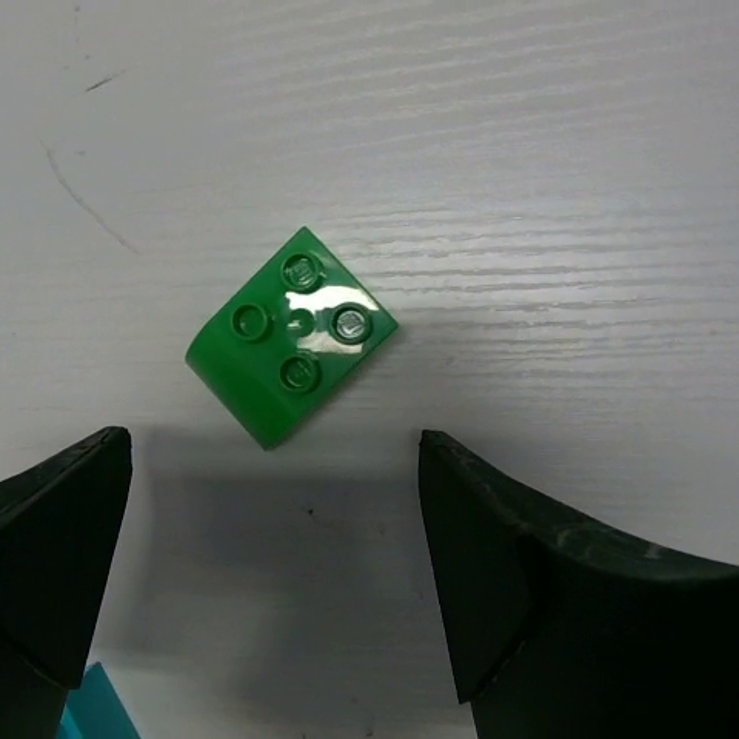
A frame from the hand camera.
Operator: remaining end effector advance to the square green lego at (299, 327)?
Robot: The along-axis distance from the fingertips to the square green lego at (299, 327) works out to 19 mm.
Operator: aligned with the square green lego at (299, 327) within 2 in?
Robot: yes
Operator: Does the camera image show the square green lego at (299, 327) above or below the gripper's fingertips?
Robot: In the camera image, the square green lego at (299, 327) is above the gripper's fingertips.
